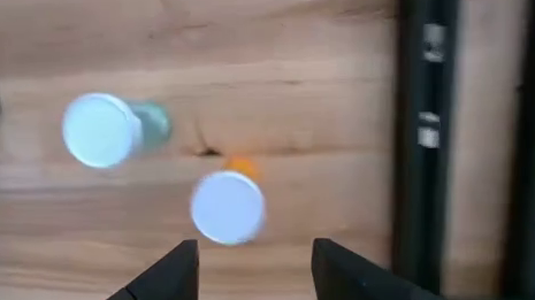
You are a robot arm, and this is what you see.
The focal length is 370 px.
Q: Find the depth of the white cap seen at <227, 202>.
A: roughly 0.13 m
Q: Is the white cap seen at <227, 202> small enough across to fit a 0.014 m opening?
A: no
